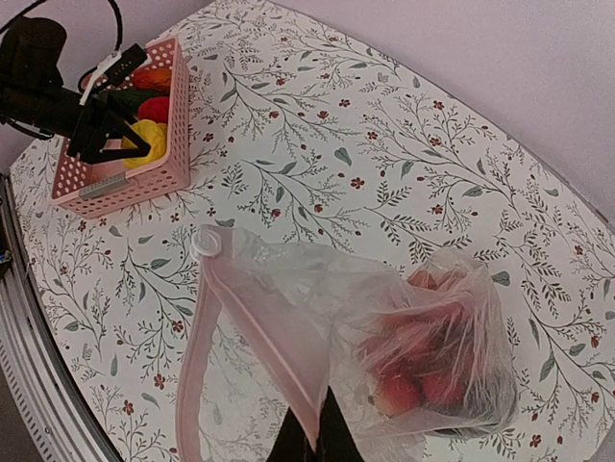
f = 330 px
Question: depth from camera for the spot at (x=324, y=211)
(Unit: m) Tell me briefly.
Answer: Measured from the camera, the spot at (x=324, y=211) is 0.402 metres away.

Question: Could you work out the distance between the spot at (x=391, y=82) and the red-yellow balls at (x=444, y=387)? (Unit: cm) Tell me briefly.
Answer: The straight-line distance between the spot at (x=391, y=82) and the red-yellow balls at (x=444, y=387) is 44.0 centimetres.

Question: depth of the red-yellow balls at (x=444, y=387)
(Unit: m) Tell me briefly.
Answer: The distance from the camera to the red-yellow balls at (x=444, y=387) is 0.296 metres.

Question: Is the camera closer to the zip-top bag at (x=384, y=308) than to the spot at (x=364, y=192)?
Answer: Yes

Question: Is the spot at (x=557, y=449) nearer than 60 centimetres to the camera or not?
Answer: Yes

